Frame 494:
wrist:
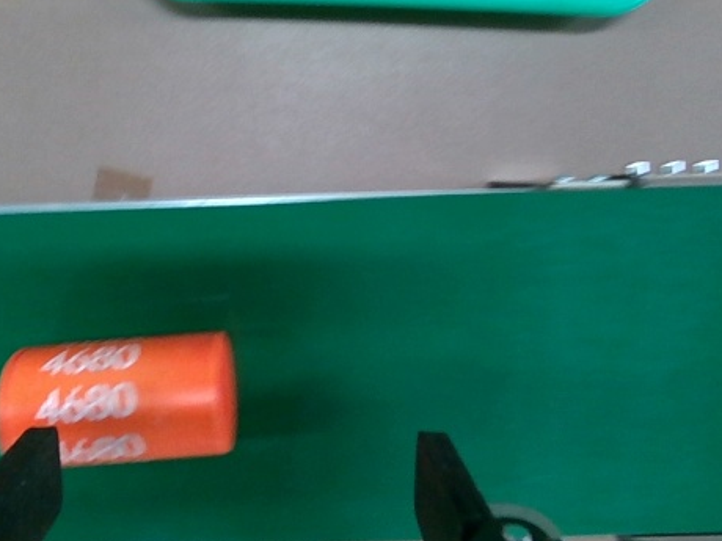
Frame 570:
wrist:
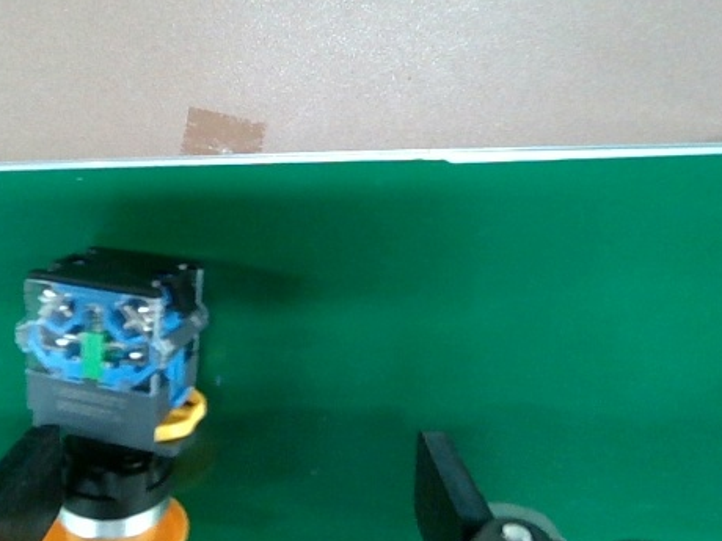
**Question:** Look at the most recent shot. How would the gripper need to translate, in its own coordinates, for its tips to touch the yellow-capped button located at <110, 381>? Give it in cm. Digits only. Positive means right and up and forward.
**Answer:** (-3.0, 2.6, -1.9)

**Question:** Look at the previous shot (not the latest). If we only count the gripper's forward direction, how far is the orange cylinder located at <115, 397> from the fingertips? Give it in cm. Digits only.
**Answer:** 3.5

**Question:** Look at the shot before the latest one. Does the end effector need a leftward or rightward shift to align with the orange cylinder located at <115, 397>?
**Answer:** left

